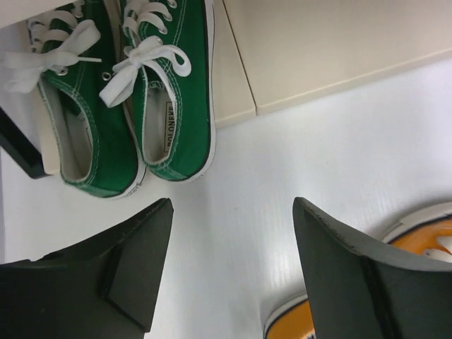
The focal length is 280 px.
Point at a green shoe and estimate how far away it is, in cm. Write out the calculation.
Location: (165, 72)
Edge pixels: (103, 90), (211, 90)
Size in the image = 211 - 103 = 108 px
True size: about 8.7 cm
Distance from the camera = focal length * true size / size in the image = 280 * 8.7 / 108 = 22.6 cm
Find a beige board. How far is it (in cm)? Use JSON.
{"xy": [306, 49], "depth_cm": 27.4}
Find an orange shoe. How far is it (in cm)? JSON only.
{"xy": [422, 233], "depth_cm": 23.7}
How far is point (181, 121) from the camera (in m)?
0.21
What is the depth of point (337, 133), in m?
0.29
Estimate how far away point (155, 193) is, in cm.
30.1
